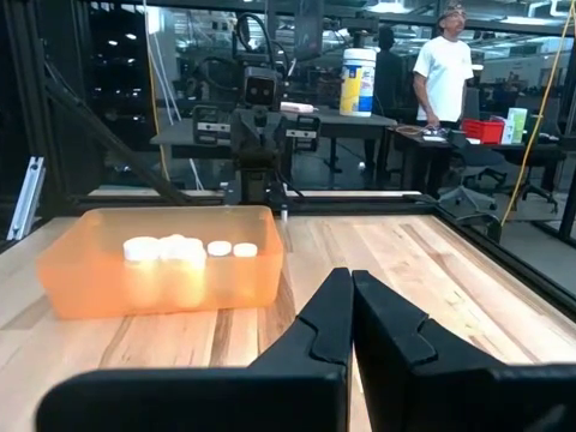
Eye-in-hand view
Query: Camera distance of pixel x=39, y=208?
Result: 70.9 centimetres.
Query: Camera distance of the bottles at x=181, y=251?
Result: 42.7 centimetres.
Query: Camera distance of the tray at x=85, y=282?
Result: 40.9 centimetres.
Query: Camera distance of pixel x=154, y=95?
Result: 321.0 centimetres.
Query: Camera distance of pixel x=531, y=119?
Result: 248.8 centimetres.
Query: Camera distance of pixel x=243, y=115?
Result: 55.1 centimetres.
